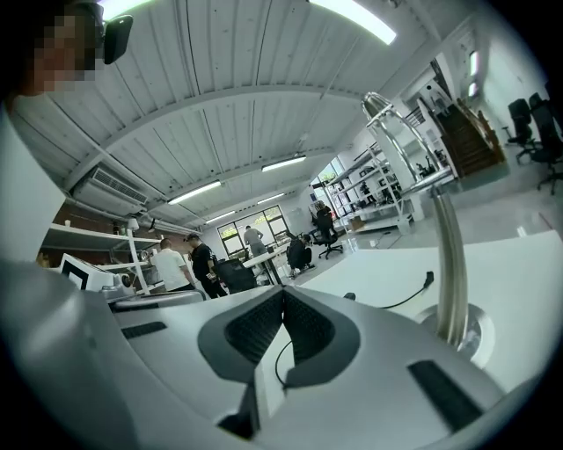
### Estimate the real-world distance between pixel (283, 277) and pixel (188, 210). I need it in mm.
3509 mm

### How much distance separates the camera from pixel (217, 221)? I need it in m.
4.533 m

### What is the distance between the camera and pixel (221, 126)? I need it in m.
1.665 m

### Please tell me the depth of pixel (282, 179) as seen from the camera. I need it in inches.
184.9 in

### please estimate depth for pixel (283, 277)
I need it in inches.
118.1 in

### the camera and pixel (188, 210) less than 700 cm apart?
Yes

